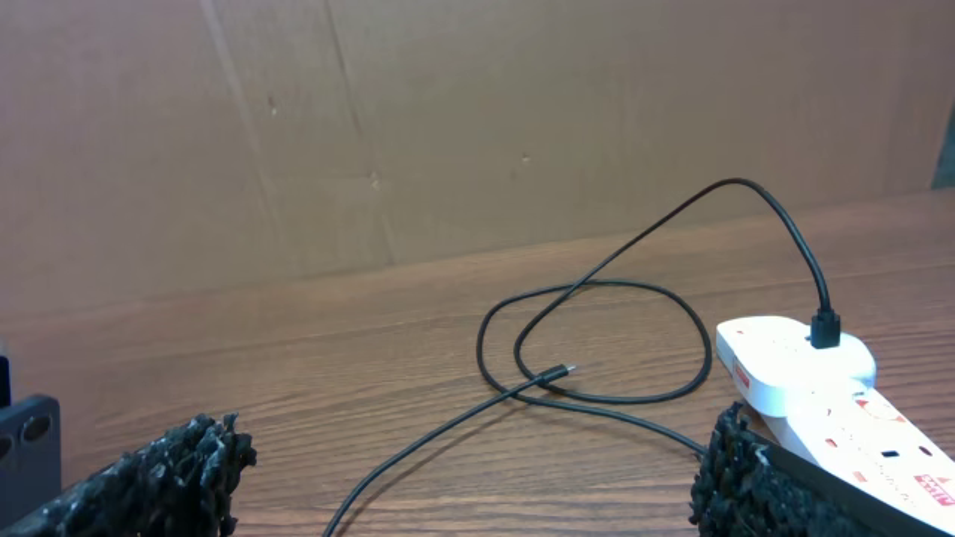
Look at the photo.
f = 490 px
Would a leftward move of the gripper carry it away from the white elongated plastic power strip? -> yes
Along the camera's axes, how far is it from the white elongated plastic power strip located at <837, 424> to the connector located at <827, 325> in each of left/right, up/down and forward/back? -> left 0.001 meters, up 0.053 meters, forward 0.007 meters
